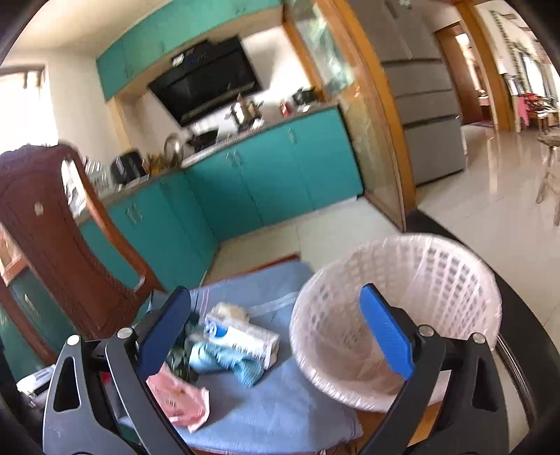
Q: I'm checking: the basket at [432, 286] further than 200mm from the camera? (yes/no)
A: Yes.
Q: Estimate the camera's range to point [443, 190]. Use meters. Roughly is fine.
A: Approximately 1.25m.
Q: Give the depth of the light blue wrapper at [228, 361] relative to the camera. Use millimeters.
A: Approximately 257mm.
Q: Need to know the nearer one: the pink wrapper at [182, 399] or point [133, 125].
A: The pink wrapper at [182, 399].
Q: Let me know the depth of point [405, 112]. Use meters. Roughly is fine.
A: Approximately 1.18m.
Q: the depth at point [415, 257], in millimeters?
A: Approximately 314mm.
